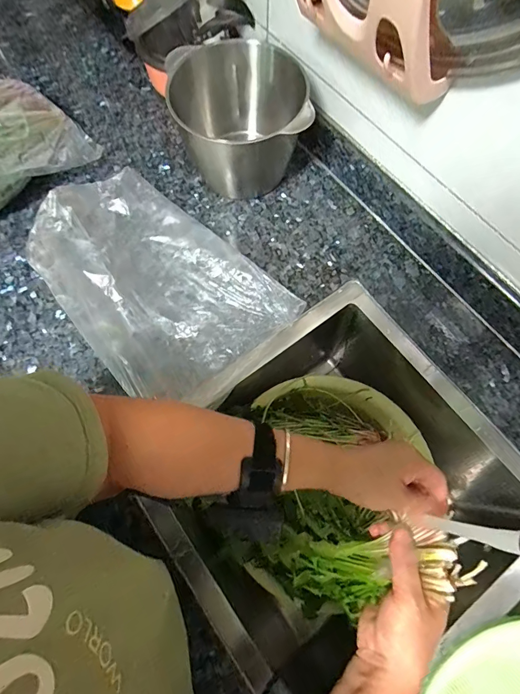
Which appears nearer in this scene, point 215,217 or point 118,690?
point 118,690

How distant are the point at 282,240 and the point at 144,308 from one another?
0.23m

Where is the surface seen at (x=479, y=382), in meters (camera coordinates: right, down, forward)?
(0.295, 0.048, 0.502)

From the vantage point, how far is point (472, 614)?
16.80 inches

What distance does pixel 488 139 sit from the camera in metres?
0.48

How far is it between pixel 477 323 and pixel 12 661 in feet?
1.89

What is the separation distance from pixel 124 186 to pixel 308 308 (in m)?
0.33

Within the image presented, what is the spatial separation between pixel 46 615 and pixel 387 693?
0.882ft

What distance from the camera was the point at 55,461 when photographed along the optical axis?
0.797 ft

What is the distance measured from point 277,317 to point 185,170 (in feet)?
1.01

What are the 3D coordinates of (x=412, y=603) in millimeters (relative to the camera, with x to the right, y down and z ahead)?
(126, 213, 311)

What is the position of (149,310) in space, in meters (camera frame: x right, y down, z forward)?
(-0.155, -0.051, 0.526)

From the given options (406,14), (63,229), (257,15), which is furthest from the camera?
(257,15)

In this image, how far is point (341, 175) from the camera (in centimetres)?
59.6

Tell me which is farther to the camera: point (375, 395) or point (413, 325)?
point (375, 395)

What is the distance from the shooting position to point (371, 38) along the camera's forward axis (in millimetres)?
357

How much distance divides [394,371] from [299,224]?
0.913 ft

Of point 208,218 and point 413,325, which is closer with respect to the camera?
point 413,325

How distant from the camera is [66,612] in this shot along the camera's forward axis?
20.2 centimetres

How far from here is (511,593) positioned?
0.42m

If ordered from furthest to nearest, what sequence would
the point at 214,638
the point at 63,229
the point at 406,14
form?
the point at 63,229, the point at 214,638, the point at 406,14

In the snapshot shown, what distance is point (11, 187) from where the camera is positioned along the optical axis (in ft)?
1.81

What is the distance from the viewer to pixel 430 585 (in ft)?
1.06
